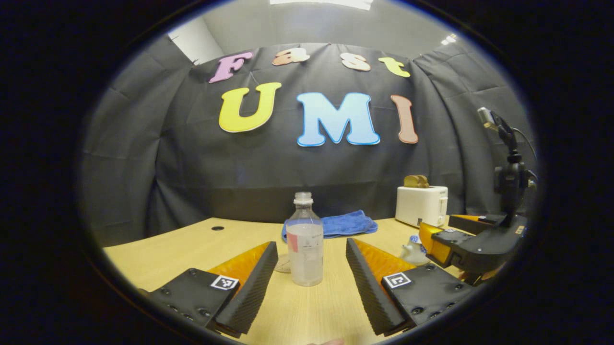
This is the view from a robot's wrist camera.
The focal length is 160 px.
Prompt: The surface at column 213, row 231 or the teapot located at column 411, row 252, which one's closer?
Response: the teapot located at column 411, row 252

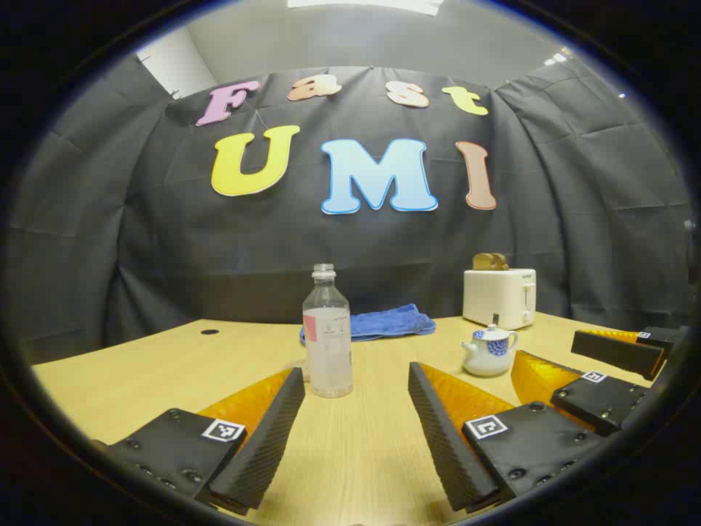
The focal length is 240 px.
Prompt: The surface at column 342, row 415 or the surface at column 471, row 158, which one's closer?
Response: the surface at column 342, row 415

